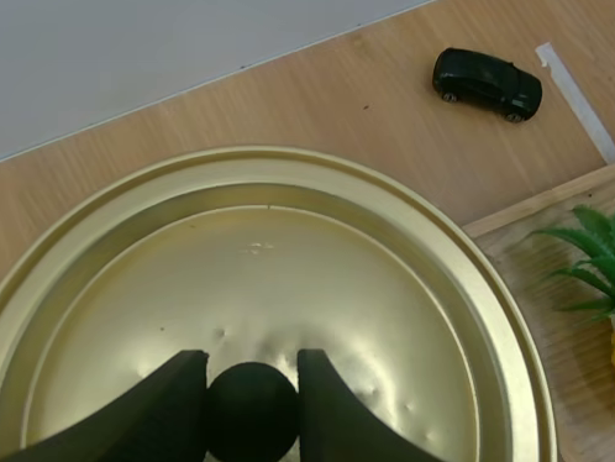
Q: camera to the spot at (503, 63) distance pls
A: 11.6 in
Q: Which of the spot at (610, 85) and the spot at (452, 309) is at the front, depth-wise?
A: The spot at (452, 309)
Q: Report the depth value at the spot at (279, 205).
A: 6.1 in
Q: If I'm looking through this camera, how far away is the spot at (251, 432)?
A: 4.4 in
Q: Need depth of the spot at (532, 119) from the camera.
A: 12.2 in
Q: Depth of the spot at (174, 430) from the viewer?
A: 3.7 in
